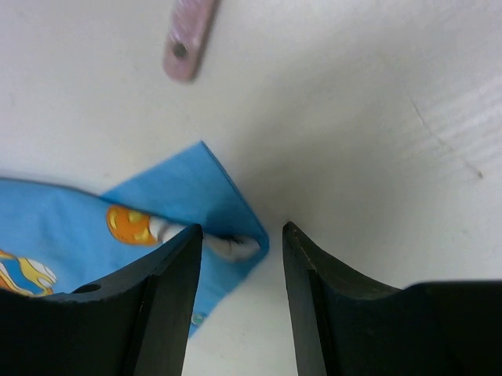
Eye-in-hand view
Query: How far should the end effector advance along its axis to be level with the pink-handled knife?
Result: 0.042 m
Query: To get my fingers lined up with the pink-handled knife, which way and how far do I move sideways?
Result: left 0.017 m
